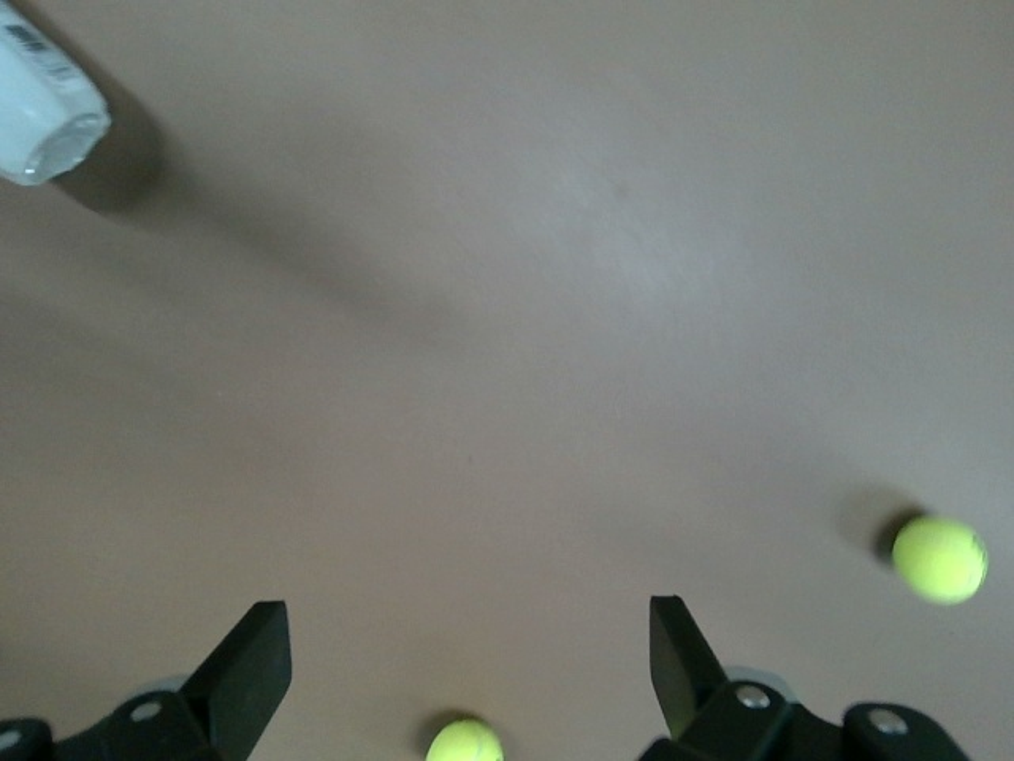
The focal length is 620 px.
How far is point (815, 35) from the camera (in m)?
0.399
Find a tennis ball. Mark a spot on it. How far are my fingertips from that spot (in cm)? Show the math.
Where the fingertips would meet: at (470, 606), depth ≈ 16.4 cm
Tennis ball: at (938, 554), depth ≈ 50.2 cm
Ahead = object depth - fingertip depth = 50.2 - 16.4 = 33.8 cm
Right of the fingertips ≈ 36.4 cm
Down from the fingertips ≈ 8.2 cm
Straight-line distance = √(ahead² + right² + down²) = √(33.8² + 36.4² + 8.2²) = 50.3 cm
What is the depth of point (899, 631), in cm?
58.8
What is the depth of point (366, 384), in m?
0.445
